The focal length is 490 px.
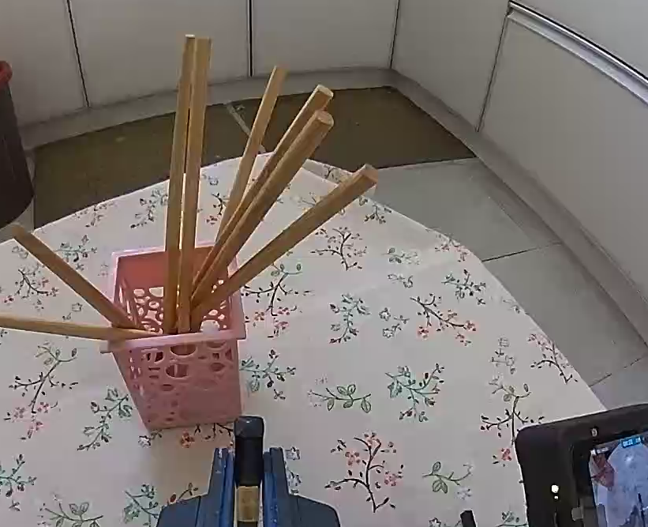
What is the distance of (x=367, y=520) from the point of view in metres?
0.272

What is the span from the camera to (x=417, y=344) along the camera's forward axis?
0.379 meters

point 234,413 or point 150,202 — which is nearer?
point 234,413

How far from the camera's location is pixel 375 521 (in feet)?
0.892

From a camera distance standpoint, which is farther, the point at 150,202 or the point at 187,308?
the point at 150,202

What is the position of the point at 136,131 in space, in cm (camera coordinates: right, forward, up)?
(-44.0, 109.2, 33.3)

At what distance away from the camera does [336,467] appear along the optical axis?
0.973 feet

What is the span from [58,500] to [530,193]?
1.024 metres

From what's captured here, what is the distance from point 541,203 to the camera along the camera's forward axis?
97.3cm

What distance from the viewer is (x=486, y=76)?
98.6cm

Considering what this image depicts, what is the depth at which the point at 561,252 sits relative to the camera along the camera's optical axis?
92.6 cm

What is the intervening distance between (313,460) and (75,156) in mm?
982

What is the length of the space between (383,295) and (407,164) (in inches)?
28.47

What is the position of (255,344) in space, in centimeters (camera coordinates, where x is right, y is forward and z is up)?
(-5.2, 36.3, -6.1)

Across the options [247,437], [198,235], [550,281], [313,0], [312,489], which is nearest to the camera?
[247,437]

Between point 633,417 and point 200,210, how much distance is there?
0.398 meters

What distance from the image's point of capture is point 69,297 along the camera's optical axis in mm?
371

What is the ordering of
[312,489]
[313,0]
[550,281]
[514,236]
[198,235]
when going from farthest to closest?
1. [313,0]
2. [514,236]
3. [550,281]
4. [198,235]
5. [312,489]

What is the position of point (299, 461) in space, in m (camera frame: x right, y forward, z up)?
(-0.014, 0.298, -0.127)

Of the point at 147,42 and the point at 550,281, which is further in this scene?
the point at 147,42

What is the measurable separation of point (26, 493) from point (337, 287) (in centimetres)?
29.4

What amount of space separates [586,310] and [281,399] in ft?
2.342

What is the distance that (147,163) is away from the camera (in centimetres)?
99.1
